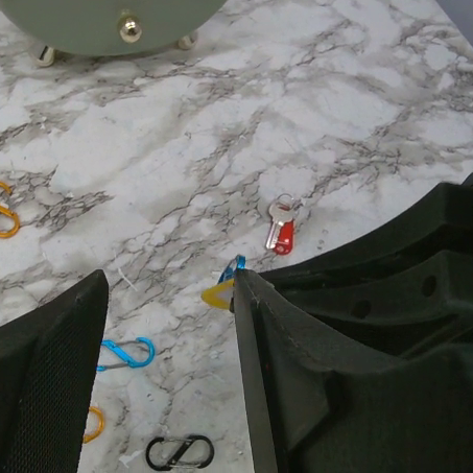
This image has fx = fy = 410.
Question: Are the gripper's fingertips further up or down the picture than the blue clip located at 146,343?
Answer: Up

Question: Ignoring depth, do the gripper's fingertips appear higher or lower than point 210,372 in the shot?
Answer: Higher

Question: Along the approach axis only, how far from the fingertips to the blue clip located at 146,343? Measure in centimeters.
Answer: Roughly 5.5 centimeters

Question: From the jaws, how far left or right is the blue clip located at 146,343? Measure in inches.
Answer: 1.1 inches left

